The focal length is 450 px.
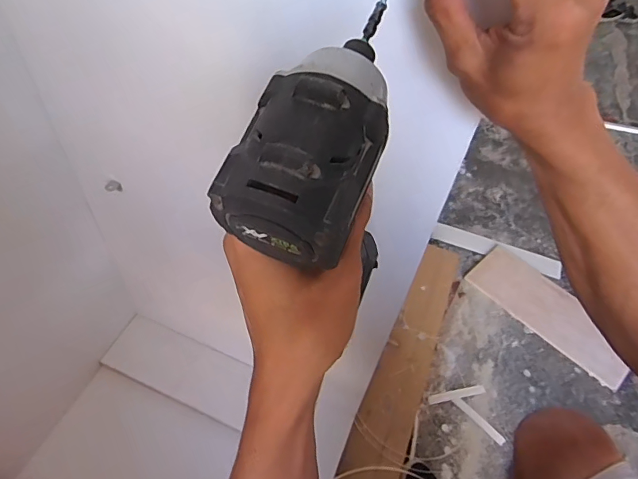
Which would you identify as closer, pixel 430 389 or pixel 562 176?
pixel 562 176

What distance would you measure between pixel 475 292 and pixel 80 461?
906 mm

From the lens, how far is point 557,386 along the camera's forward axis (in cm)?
100.7

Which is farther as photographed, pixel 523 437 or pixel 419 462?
pixel 419 462

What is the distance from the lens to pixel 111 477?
0.693 meters

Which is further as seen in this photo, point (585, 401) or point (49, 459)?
point (585, 401)

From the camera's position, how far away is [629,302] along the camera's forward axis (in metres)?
0.317

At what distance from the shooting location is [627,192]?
0.296 meters

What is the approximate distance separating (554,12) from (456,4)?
5.6 centimetres

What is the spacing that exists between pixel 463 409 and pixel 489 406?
0.058 meters

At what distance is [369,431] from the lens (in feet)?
2.754

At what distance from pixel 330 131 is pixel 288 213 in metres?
0.043

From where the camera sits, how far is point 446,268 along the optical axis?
3.580ft

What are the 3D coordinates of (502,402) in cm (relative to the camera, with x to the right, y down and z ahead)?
(38.7, 34.6, 97.0)

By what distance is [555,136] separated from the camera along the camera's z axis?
0.285m

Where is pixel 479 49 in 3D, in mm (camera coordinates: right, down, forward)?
(92, -110, 260)

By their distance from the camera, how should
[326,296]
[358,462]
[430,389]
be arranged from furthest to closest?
[430,389] → [358,462] → [326,296]

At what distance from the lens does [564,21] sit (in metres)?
0.221

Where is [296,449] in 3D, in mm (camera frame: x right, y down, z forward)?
(-13, 122, 260)

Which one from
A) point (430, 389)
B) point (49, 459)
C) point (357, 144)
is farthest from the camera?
point (430, 389)

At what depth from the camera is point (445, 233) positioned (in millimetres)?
1260

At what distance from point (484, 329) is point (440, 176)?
62.9cm

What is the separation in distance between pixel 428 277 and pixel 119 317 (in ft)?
2.204
